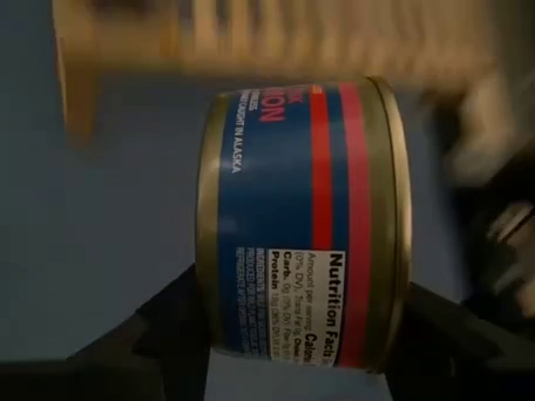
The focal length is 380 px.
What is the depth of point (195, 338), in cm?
7.9
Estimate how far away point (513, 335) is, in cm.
6.5
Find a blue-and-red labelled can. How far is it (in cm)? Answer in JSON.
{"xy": [304, 205], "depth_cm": 7.4}
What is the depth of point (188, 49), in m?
0.251
